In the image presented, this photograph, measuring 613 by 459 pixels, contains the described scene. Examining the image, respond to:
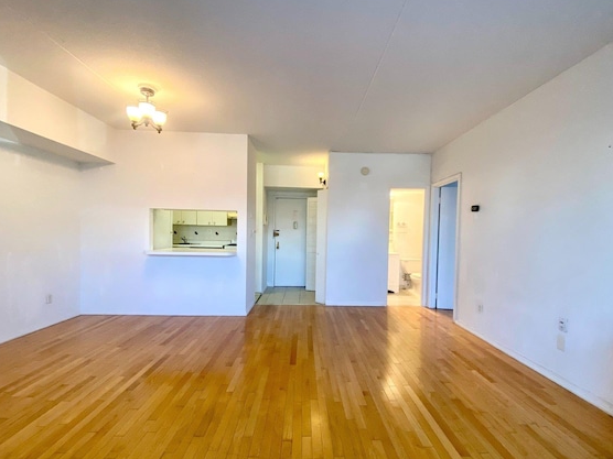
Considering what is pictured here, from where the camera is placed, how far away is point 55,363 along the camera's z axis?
8.83 feet

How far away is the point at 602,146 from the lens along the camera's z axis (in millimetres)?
2131

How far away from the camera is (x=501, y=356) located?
9.67 ft

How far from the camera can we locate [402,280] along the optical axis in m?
7.16

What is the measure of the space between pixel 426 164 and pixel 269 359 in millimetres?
4223

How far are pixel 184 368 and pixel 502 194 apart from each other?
3.82 meters

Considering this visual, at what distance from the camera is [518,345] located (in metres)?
2.85

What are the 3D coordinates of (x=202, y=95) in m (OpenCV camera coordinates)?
(-1.09, -1.40, 3.14)

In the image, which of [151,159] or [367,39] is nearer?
[367,39]

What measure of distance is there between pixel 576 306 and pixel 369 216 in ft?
10.3

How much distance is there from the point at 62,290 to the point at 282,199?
4.39 m

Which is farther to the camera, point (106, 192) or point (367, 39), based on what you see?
point (106, 192)

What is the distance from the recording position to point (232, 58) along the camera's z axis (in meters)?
2.48

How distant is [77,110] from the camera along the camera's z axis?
3.63m

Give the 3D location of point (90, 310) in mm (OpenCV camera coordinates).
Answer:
(-3183, 1227, 4301)

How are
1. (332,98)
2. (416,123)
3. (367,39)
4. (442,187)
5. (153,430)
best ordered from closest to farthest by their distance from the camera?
(153,430), (367,39), (332,98), (416,123), (442,187)

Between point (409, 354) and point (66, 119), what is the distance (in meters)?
4.67

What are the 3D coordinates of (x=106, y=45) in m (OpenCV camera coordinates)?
(-1.55, -1.42, 2.36)

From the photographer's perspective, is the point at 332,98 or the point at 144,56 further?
the point at 332,98

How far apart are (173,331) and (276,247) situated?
3.59 m

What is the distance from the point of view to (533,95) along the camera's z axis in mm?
2822

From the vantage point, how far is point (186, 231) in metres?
7.03

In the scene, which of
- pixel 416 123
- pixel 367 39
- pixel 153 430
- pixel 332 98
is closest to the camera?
pixel 153 430
